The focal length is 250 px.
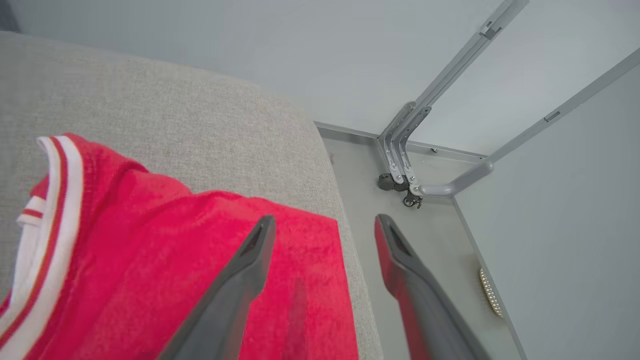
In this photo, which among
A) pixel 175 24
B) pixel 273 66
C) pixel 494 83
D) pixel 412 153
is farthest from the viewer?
pixel 412 153

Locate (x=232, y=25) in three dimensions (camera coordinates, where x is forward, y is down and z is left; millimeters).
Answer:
(498, -312, 171)

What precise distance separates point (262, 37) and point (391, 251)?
57.6 centimetres

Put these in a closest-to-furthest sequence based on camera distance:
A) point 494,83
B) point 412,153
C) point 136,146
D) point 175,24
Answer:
point 136,146, point 175,24, point 494,83, point 412,153

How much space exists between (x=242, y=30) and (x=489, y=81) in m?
0.753

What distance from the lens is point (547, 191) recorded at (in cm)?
62.1

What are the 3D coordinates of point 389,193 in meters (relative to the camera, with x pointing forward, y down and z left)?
(0.934, 0.056, -0.272)

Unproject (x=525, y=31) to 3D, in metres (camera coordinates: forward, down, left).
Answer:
(0.634, -0.394, -0.561)

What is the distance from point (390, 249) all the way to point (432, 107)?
0.881 meters

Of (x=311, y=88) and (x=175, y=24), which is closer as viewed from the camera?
(x=175, y=24)

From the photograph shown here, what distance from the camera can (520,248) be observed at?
2.102 feet

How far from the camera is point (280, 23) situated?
0.516 meters

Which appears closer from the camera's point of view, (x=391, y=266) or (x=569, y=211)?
(x=391, y=266)

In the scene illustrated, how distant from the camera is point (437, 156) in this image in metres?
1.161

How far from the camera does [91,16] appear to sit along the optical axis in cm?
42.9

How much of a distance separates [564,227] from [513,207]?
123 millimetres

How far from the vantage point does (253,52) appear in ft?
1.818

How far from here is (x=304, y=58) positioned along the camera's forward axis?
593 millimetres

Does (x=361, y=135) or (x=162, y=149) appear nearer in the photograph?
(x=162, y=149)

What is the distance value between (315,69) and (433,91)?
38.9 centimetres

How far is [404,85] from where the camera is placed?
0.728 m

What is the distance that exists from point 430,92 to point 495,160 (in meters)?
0.288

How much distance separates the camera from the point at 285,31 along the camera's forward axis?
531 millimetres
